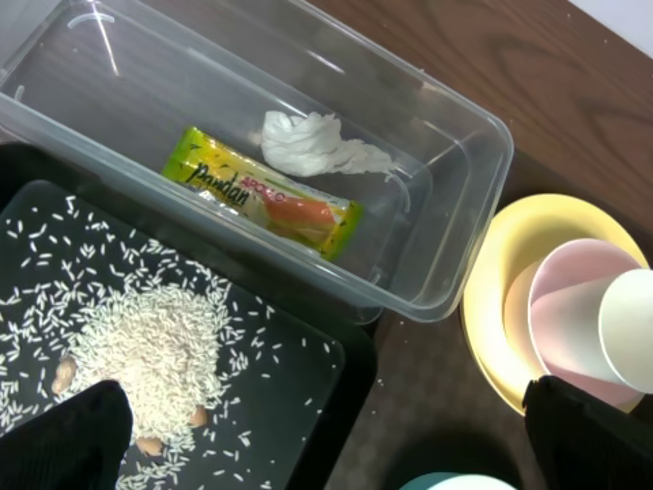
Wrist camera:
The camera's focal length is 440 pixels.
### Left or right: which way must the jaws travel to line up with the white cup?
right

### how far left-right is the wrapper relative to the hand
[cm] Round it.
left: 4 cm

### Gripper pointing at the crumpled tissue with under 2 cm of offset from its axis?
yes

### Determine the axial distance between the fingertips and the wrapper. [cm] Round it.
22 cm

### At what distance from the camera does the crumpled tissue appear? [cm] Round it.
30 cm

